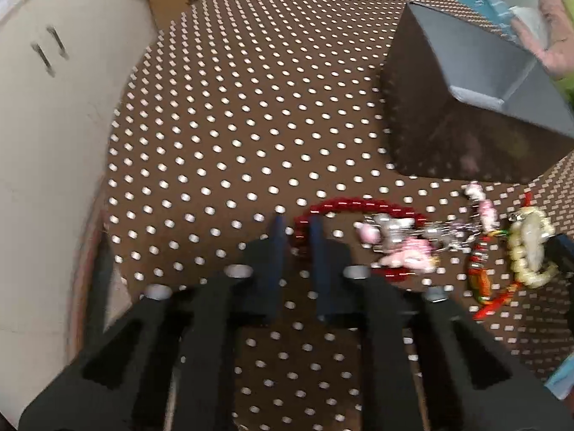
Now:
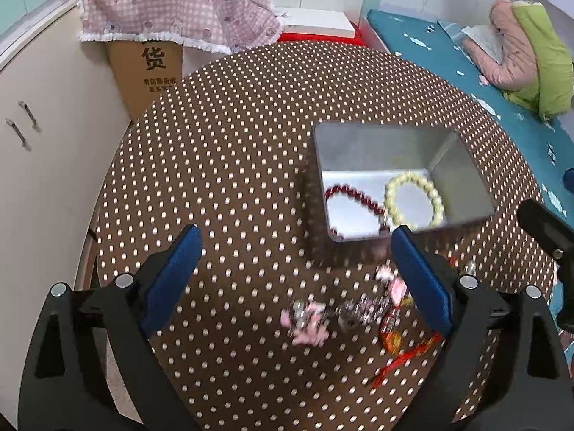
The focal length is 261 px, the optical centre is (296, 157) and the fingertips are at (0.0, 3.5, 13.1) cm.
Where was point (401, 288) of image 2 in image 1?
[491, 213]
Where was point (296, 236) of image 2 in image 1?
[375, 132]
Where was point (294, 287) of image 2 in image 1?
[373, 191]
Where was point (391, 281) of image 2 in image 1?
[481, 202]
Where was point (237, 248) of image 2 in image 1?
[300, 135]
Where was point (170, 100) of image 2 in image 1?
[215, 3]
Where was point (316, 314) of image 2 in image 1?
[405, 229]
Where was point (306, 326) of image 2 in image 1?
[401, 241]
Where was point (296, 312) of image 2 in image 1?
[382, 223]
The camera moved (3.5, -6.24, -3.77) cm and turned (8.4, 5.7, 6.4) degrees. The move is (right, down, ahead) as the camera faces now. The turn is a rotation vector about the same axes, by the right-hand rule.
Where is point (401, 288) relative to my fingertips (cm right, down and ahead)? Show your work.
Same point in image 1: (491, 213)
Lens distortion: too large to triangulate
Depth ≈ 17.8 cm
Right of the camera ≈ 8.4 cm
Down from the camera ≈ 10.5 cm
Offset = (right, down, depth) - fingertips = (8.4, 10.5, 17.8) - (0.0, 3.5, 13.1) = (8.4, 7.0, 4.7) cm
Is that point where the fingertips would close? no
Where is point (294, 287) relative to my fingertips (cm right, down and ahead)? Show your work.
Same point in image 1: (373, 191)
Lens distortion: too large to triangulate
Depth ≈ 18.3 cm
Right of the camera ≈ -0.2 cm
Down from the camera ≈ 9.9 cm
Offset = (right, down, depth) - fingertips = (-0.2, 9.9, 18.3) - (0.0, 3.5, 13.1) = (-0.2, 6.4, 5.2) cm
Is that point where the fingertips would close? no
